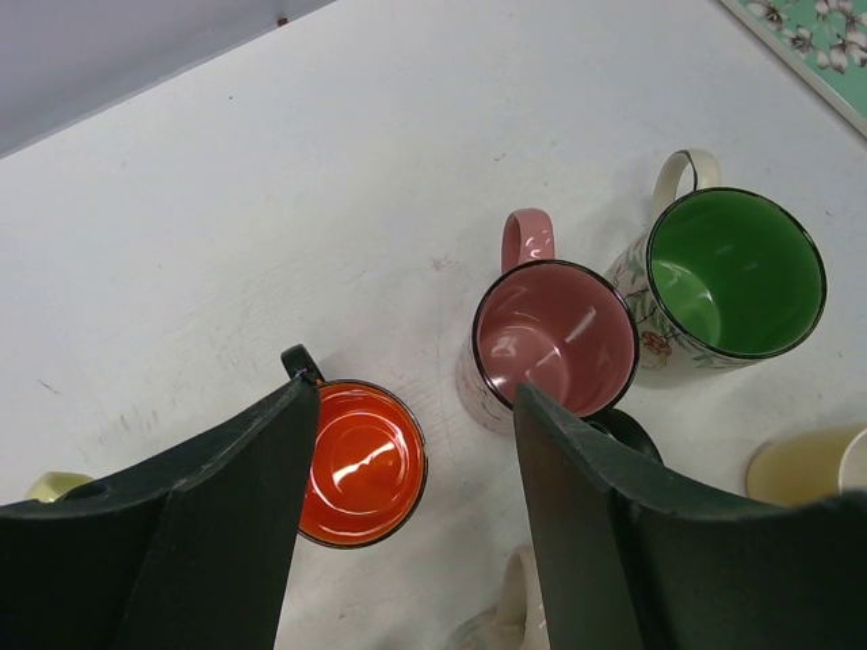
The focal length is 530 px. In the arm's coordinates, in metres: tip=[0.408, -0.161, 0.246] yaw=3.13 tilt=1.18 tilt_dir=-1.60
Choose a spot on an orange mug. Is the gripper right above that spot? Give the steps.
Orange mug: at (354, 461)
Going straight down, the gripper lands at: (414, 440)
Error right in the picture ≈ -0.041 m
Error up in the picture ≈ -0.007 m
Picture right, in the arm's axes = (cos(yaw), sin(yaw)) = (cos(3.13), sin(3.13)) = (-1.000, 0.012)
Picture up, in the arm's axes = (-sin(yaw), cos(yaw)) = (-0.012, -1.000)
Move = error right × picture right + error up × picture up = -0.041 × (-1.000, 0.012) + (-0.007) × (-0.012, -1.000) = (0.041, 0.007) m
New position = tip + move = (0.408, -0.161) + (0.041, 0.007) = (0.449, -0.154) m
Distance to move = √(0.041² + 0.007²) = 0.042 m
Lined up (within 0.02 m)? 0.042 ≥ 0.02, so no
